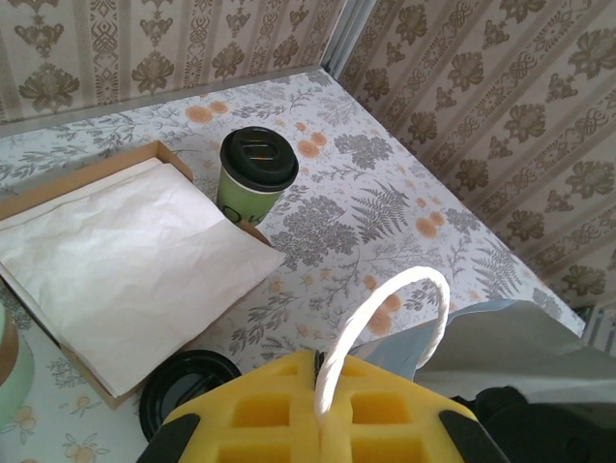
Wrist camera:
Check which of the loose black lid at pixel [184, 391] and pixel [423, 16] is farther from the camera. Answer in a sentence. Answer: As for the loose black lid at pixel [184, 391] and pixel [423, 16], the farther away is pixel [423, 16].
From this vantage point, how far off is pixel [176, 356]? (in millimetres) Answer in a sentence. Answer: In this image, the depth of pixel [176, 356] is roughly 345 mm.
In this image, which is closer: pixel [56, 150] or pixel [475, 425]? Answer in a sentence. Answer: Checking pixel [56, 150] against pixel [475, 425], the one with less depth is pixel [475, 425].
